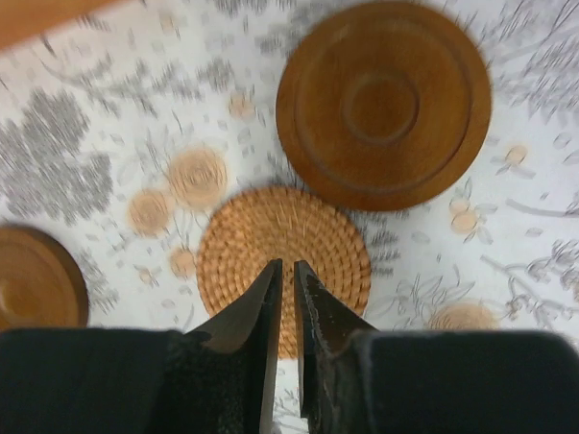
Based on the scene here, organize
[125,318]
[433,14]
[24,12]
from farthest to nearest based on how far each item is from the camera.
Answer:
[125,318] > [24,12] > [433,14]

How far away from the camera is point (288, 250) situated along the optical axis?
221 millimetres

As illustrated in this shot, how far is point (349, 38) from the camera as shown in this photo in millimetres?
194

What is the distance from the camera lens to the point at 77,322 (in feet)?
0.834

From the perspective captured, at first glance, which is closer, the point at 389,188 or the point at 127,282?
the point at 389,188

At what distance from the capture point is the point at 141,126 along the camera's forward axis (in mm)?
235

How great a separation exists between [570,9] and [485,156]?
7.8 centimetres

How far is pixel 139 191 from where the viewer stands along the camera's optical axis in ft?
0.791

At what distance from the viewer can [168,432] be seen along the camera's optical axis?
29 mm

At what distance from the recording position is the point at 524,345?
3.3 centimetres

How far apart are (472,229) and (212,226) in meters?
0.149

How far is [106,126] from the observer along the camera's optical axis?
0.788 feet

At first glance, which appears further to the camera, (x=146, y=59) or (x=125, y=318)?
(x=125, y=318)

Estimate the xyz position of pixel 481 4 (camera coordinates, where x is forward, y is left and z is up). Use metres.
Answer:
(0.189, -0.097, 0.107)

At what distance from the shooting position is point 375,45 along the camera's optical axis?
19.2 cm

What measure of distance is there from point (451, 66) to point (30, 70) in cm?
26.0

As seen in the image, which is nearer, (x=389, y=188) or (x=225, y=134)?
(x=389, y=188)

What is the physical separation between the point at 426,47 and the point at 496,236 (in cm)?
10.6

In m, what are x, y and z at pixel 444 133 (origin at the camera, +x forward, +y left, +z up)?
(0.192, -0.079, 0.042)

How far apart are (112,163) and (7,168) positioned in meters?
0.085

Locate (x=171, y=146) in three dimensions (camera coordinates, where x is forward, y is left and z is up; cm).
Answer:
(23.3, 7.3, 4.4)

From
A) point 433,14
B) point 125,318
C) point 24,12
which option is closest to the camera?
point 433,14

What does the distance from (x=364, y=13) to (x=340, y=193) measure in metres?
0.092
